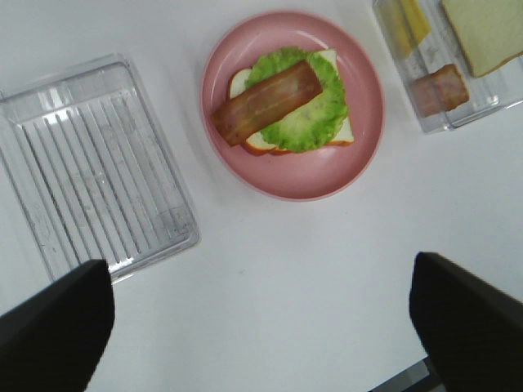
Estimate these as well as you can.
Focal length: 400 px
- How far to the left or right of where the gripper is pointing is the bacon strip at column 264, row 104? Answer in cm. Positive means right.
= 0.9
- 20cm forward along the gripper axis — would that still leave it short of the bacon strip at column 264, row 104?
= Yep
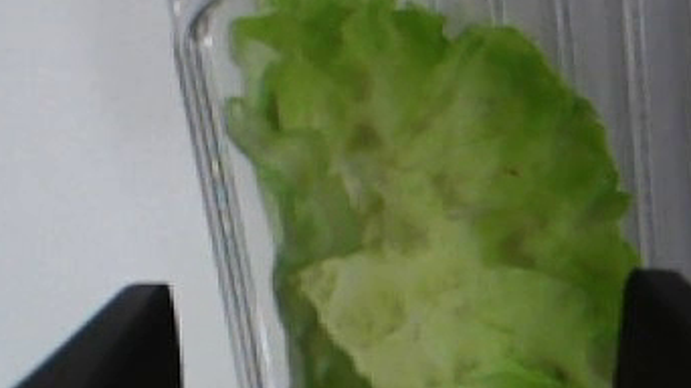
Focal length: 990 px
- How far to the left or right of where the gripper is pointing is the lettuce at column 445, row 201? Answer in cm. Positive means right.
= 1.0
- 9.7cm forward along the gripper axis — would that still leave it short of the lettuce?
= Nope
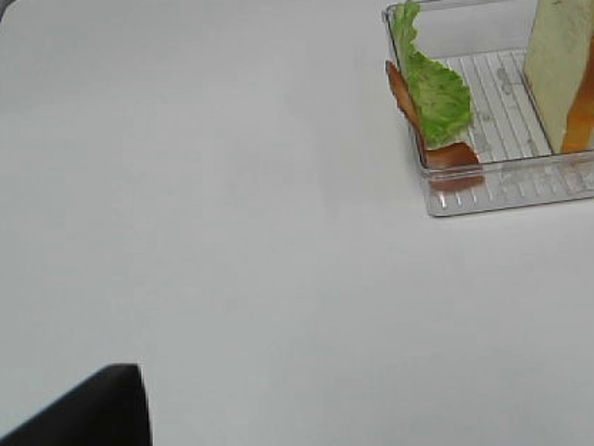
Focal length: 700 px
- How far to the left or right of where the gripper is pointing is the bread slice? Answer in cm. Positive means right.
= 12.8
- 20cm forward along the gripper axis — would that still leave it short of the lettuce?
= Yep
